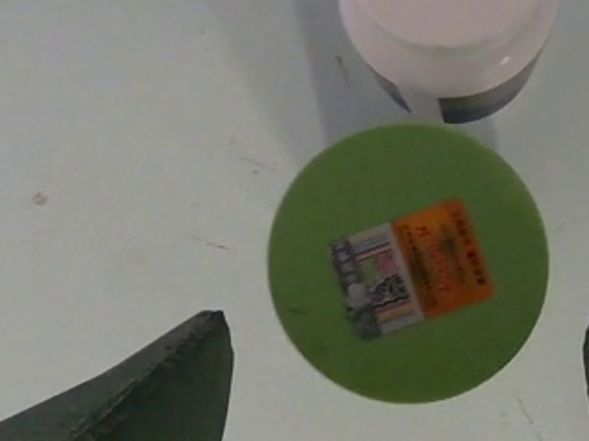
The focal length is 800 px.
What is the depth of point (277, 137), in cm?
24.5
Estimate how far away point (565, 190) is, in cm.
23.9
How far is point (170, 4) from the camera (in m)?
0.246
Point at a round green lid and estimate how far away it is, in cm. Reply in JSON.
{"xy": [407, 242], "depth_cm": 13.6}
